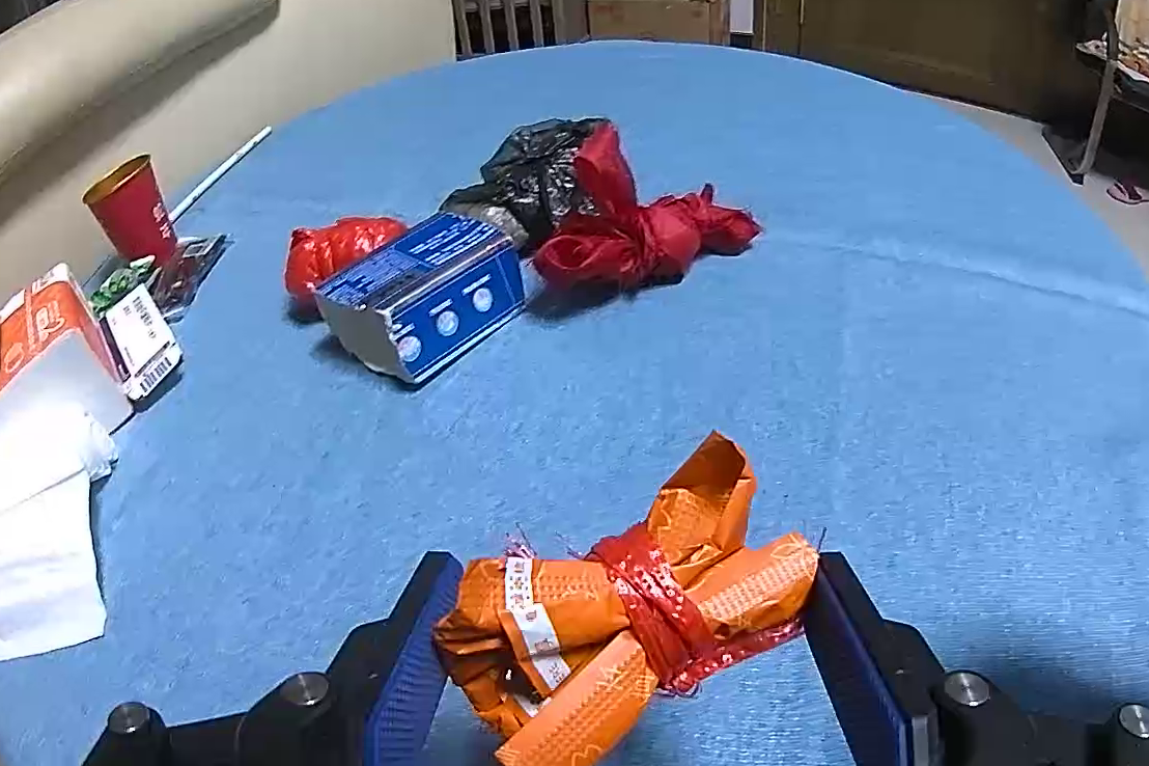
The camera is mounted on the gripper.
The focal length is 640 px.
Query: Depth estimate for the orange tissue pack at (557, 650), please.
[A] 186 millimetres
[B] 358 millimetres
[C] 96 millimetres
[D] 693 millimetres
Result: C
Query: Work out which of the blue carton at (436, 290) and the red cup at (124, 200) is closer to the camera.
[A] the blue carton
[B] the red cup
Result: A
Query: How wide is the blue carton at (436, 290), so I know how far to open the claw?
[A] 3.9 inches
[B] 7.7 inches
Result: A
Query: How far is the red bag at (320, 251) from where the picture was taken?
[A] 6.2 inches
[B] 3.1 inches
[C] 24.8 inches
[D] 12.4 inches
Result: D
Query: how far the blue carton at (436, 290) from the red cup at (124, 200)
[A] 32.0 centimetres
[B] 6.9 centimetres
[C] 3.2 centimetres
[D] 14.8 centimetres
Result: A
